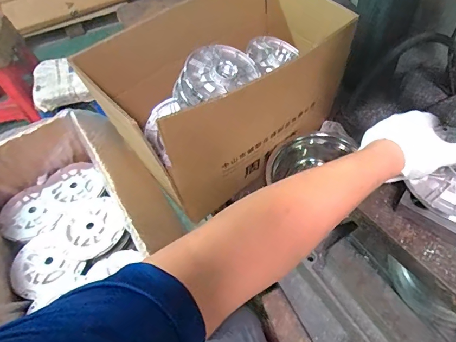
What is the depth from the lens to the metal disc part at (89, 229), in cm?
76.9
